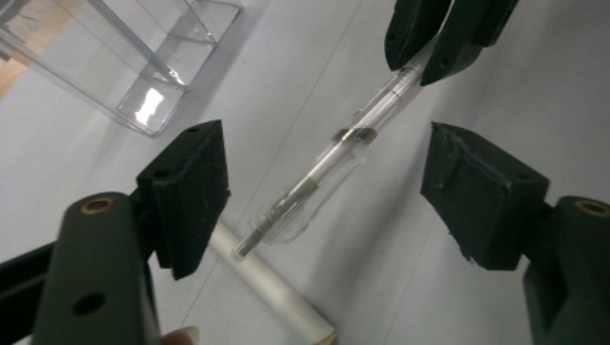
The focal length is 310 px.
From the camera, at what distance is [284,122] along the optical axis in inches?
7.55

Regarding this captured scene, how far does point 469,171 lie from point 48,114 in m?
0.327

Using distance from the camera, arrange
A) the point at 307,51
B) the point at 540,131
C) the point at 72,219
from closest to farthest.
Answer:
the point at 72,219, the point at 540,131, the point at 307,51

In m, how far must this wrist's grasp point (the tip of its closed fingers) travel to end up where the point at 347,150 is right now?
0.013

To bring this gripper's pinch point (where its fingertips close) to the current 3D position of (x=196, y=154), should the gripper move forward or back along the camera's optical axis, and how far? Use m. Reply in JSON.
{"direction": "back", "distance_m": 0.021}

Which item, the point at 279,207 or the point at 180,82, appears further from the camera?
the point at 180,82

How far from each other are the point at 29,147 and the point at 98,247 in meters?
0.274

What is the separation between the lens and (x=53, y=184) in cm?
23.1

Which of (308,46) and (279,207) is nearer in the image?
(279,207)

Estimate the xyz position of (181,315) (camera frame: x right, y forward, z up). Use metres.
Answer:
(-0.065, 0.164, -0.075)

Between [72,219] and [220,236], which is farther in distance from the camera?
[220,236]

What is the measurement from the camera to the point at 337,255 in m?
0.152

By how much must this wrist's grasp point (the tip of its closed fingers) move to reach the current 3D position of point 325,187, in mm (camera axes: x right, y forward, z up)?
(3, 6, -10)

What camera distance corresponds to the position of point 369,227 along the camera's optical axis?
0.502 ft

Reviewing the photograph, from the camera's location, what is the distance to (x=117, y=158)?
22.2 centimetres

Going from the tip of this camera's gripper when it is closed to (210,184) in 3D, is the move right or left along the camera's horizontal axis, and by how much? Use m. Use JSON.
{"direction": "left", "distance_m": 0.033}

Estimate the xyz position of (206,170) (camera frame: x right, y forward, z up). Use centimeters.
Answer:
(-2.9, 9.2, 0.1)

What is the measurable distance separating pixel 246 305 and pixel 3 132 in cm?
28.6

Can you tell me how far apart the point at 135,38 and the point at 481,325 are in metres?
0.228

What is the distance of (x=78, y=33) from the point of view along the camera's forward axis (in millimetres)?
156

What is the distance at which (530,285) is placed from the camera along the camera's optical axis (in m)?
0.070

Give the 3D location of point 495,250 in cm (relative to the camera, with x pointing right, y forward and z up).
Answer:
(4.8, 7.9, -2.0)

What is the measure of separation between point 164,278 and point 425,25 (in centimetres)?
18.0

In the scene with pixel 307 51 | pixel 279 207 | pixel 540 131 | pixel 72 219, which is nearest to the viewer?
pixel 72 219

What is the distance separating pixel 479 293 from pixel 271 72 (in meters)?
0.173

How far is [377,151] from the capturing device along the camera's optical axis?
167 millimetres

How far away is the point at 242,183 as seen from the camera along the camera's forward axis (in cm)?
18.4
